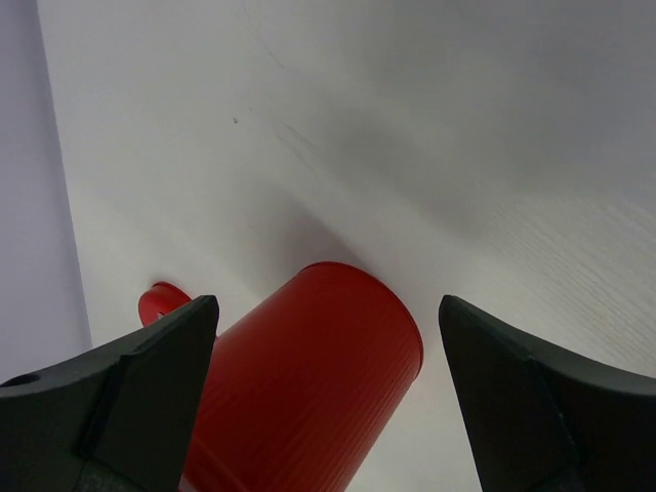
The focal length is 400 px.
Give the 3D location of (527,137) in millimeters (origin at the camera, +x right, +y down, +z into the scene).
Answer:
(76, -44, 155)

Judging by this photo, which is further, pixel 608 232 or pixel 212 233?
pixel 212 233

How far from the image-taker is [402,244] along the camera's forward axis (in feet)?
0.703

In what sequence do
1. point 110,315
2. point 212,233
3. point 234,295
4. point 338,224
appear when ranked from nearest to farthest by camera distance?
point 338,224
point 212,233
point 234,295
point 110,315

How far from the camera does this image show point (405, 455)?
0.306m

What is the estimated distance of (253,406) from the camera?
159 millimetres

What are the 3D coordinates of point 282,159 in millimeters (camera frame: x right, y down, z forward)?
(-29, -53, 235)

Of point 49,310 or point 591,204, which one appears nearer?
point 591,204

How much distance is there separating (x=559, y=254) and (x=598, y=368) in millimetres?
102

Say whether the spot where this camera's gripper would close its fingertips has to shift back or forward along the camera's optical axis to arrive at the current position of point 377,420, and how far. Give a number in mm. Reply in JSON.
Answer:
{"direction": "forward", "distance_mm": 47}

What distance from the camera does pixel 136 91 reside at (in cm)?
28.6

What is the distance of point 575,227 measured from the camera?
0.161 meters

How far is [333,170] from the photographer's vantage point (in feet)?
0.713

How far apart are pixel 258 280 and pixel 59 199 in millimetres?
314

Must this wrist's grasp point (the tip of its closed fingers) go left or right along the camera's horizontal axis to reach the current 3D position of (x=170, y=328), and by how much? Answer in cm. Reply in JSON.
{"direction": "left", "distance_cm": 4.1}

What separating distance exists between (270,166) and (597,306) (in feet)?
0.604

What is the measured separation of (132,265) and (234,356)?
0.316 m

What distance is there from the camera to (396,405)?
21.9 cm

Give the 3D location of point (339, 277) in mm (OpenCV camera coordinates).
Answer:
(4, 16, 233)

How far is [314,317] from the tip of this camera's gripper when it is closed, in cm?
5.3

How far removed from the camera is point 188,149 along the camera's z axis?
0.282 m

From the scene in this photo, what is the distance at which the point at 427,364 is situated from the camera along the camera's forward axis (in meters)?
0.245

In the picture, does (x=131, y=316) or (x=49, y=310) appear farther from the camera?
(x=49, y=310)

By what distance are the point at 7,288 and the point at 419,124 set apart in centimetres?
55.4

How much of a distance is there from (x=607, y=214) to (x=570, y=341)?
0.066m

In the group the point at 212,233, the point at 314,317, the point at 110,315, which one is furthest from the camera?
the point at 110,315

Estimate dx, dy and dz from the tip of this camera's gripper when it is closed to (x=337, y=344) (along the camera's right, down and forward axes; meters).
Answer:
(0.004, 0.026, 0.044)
